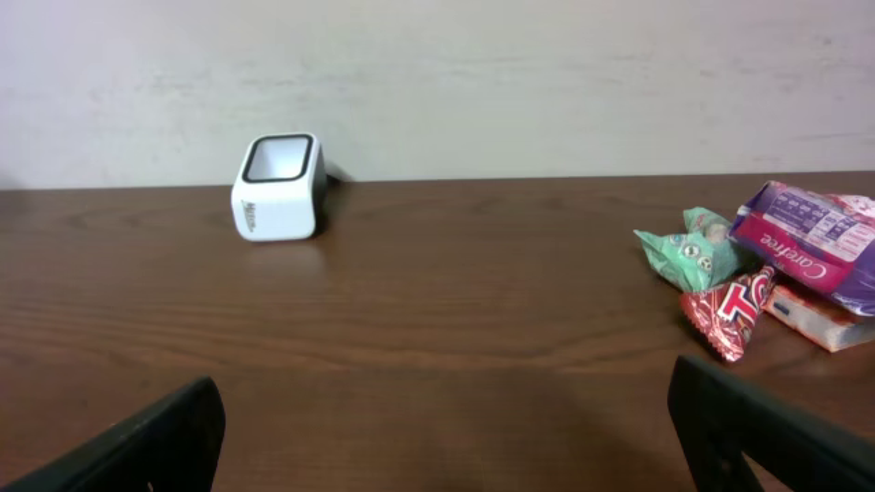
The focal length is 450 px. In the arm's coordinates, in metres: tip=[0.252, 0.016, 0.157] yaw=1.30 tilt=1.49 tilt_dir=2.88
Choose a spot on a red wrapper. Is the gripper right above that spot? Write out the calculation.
Red wrapper: at (734, 313)
Where the gripper would land: below the image
Gap right in the image ~ 0.202 m
Gap up in the image ~ 0.180 m
Image right, in the arm's axes = (cos(yaw), sin(yaw)) = (cos(1.30), sin(1.30)) = (0.267, 0.964)
Image up, in the arm's axes = (-sin(yaw), cos(yaw)) = (-0.964, 0.267)
Move = gap right * image right + gap up * image up = 0.202 * (0.267, 0.964) + 0.180 * (-0.964, 0.267) = (-0.120, 0.243) m
Target = tip + move = (0.252, 0.016) + (-0.120, 0.243) = (0.132, 0.259) m
Distance to move = sqrt((-0.120)**2 + 0.243**2) = 0.271 m
Lined up (within 0.02 m)? 0.271 >= 0.02, so no
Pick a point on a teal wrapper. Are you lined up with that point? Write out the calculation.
Teal wrapper: at (695, 246)
Where the gripper would land: below the image
Gap right in the image ~ 0.213 m
Gap up in the image ~ 0.260 m
Image right, in the arm's axes = (cos(yaw), sin(yaw)) = (cos(1.30), sin(1.30)) = (0.267, 0.964)
Image up, in the arm's axes = (-sin(yaw), cos(yaw)) = (-0.964, 0.267)
Move = gap right * image right + gap up * image up = 0.213 * (0.267, 0.964) + 0.260 * (-0.964, 0.267) = (-0.194, 0.275) m
Target = tip + move = (0.252, 0.016) + (-0.194, 0.275) = (0.058, 0.291) m
Distance to move = sqrt((-0.194)**2 + 0.275**2) = 0.337 m
Lined up (within 0.02 m)? 0.337 >= 0.02, so no
